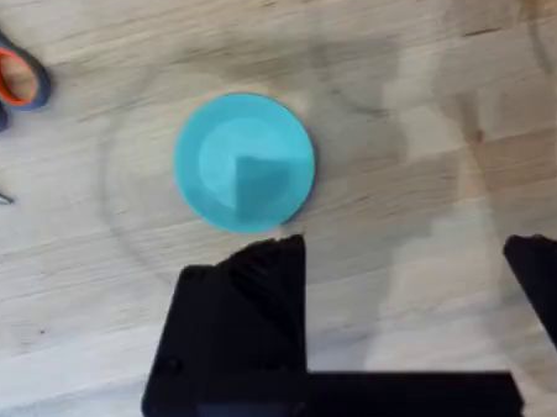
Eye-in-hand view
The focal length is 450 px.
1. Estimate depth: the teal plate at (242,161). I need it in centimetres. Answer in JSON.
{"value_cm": 37.6}
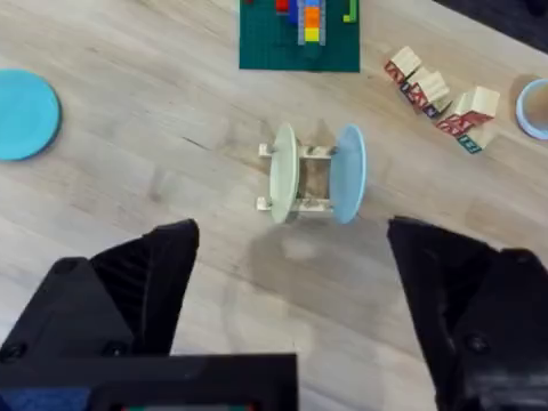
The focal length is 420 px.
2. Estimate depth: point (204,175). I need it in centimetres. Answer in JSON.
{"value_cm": 53.6}
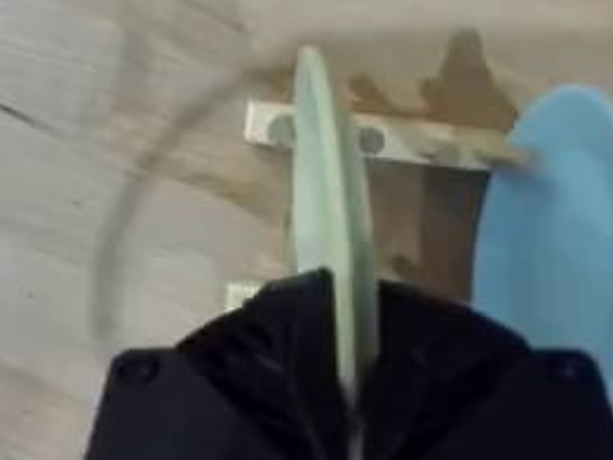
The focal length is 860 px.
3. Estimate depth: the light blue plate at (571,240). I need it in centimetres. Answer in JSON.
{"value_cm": 24.7}
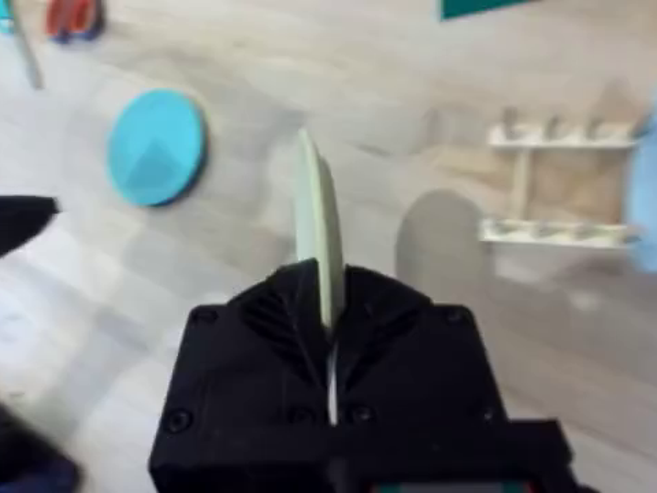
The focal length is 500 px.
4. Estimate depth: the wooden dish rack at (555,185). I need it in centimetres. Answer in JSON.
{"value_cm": 35.6}
